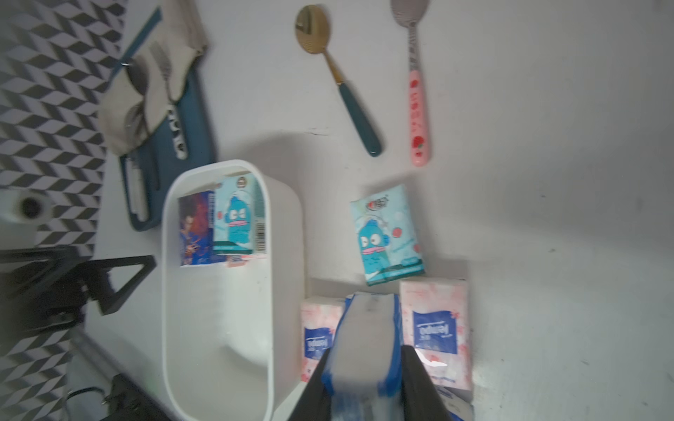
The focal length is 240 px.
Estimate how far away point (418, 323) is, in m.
0.186
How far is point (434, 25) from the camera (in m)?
0.205
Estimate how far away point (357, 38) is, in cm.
23.7
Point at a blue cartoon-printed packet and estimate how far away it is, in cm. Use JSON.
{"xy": [384, 228], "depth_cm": 20.4}
